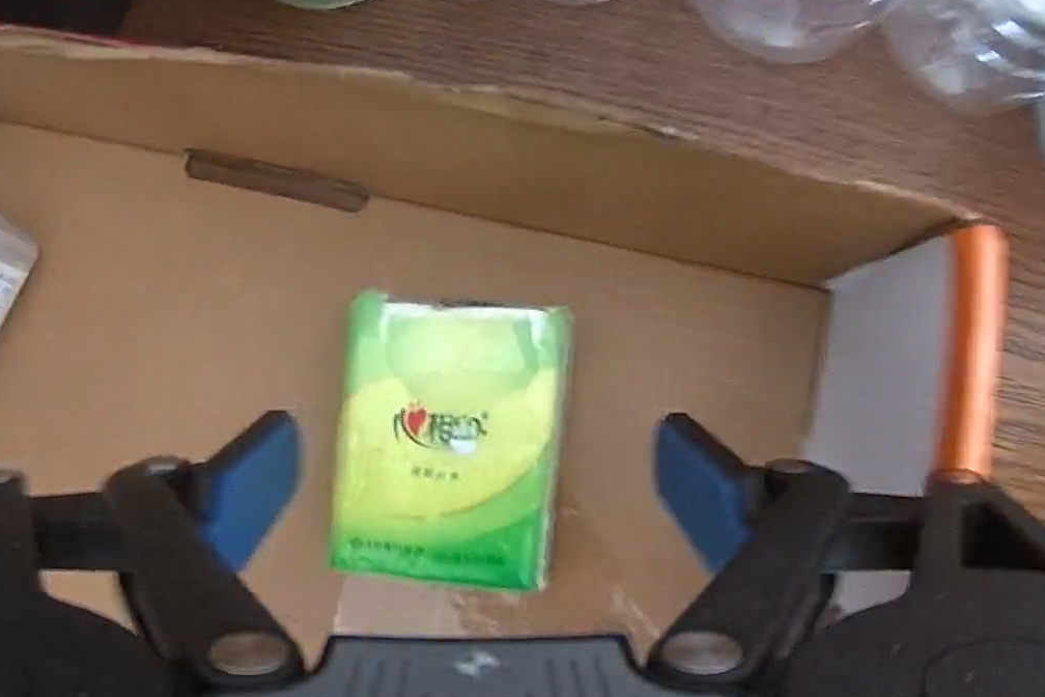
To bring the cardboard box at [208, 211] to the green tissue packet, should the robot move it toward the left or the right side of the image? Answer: right
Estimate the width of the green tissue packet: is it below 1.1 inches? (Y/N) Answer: N
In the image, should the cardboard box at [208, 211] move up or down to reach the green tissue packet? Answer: down
